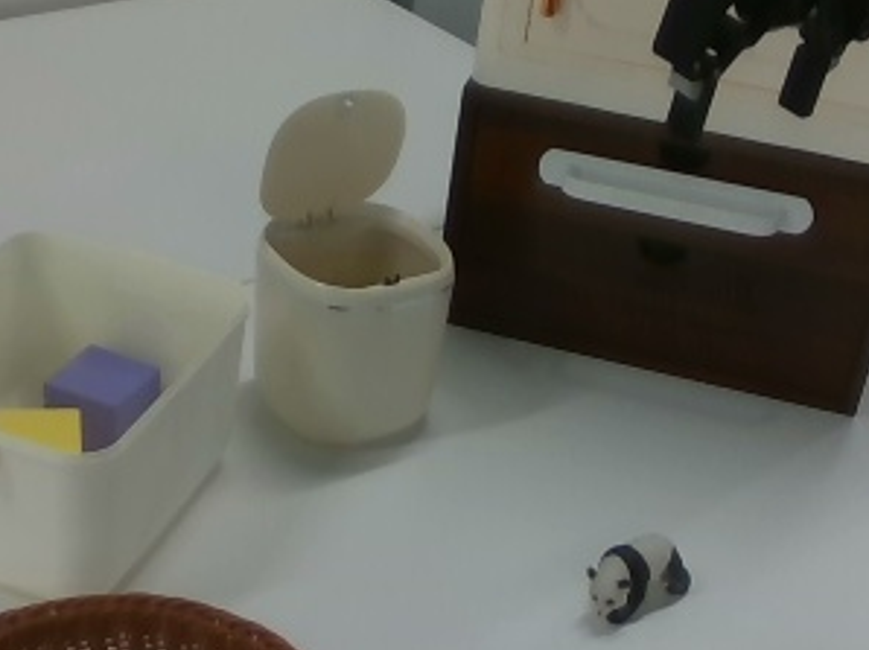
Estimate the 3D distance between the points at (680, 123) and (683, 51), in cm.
4.7
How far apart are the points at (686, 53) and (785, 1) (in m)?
0.060
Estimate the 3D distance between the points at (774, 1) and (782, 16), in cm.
1.2
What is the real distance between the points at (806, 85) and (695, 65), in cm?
11.7
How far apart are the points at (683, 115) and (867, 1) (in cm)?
12.8
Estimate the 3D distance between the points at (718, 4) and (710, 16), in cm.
0.7
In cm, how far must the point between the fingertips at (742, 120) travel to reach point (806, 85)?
4.6
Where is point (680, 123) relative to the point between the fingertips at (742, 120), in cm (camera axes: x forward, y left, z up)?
-3.9, 4.1, -0.8
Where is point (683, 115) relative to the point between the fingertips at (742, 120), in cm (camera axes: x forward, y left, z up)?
-4.2, 4.0, -0.4
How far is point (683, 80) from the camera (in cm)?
95.0
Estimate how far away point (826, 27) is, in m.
0.969
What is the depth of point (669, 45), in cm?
93.2
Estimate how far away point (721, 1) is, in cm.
90.7
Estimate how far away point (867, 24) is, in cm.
99.3
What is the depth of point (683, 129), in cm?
96.0
